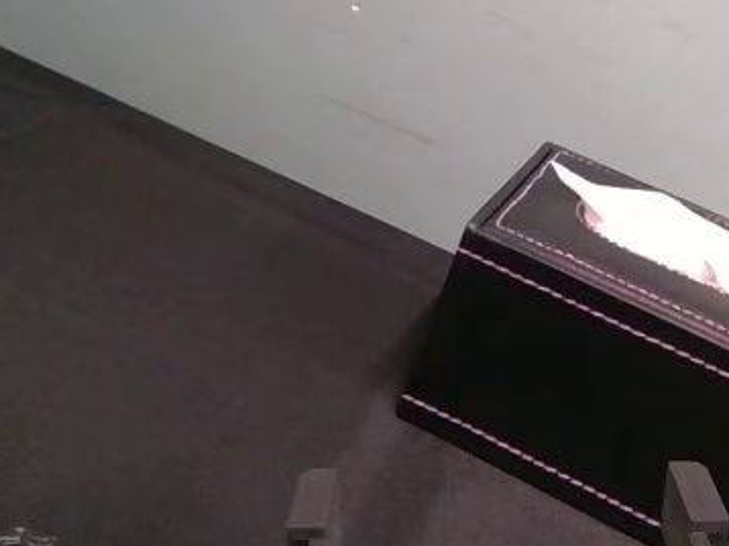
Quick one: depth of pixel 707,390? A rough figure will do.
approximately 0.28 metres
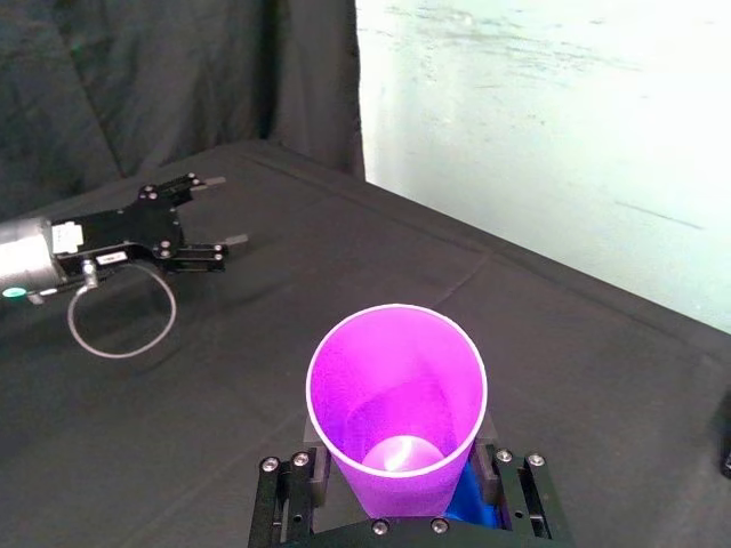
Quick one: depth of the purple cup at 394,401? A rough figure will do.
approximately 0.19 metres
